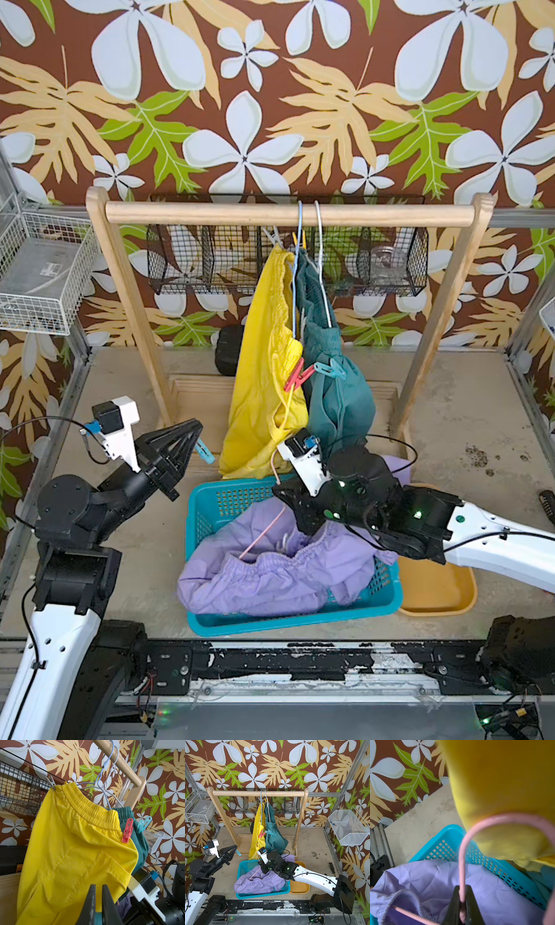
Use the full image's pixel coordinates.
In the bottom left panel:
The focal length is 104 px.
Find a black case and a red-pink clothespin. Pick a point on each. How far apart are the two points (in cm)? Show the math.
Black case: pixel (0, 860), depth: about 41.7 cm
Red-pink clothespin: pixel (127, 830), depth: about 23.3 cm
Gap in the image plane: about 47.5 cm
Depth gap = 41.7 - 23.3 = 18.4 cm
Straight-line distance = sqrt(gap in the image plane^2 + depth gap^2) = sqrt(47.5^2 + 18.4^2) = 50.9 cm
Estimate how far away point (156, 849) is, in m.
0.72
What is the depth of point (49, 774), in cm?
49.3
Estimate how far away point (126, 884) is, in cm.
19.7
